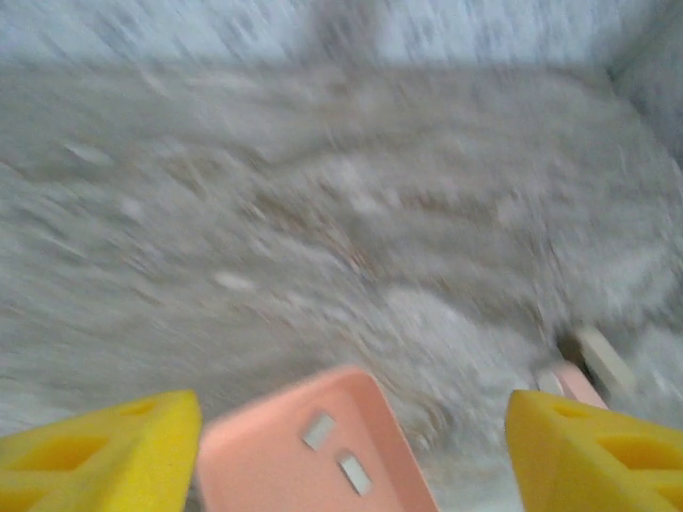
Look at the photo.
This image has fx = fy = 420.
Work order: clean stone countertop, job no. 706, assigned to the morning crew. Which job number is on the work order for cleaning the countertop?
Job no. 706
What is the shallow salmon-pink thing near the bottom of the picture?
It looks like a shallow tray or open box with a rounded corner.
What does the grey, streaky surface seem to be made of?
It looks like marble or another veined stone, or something printed to resemble it.
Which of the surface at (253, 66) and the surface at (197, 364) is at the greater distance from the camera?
That would be the surface at (253, 66).
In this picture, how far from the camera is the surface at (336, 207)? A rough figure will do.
Close to 42 cm.
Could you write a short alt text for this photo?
A blurry view between two yellow gripper fingers of a pink tray holding two small pale pieces on a grey marbled surface.
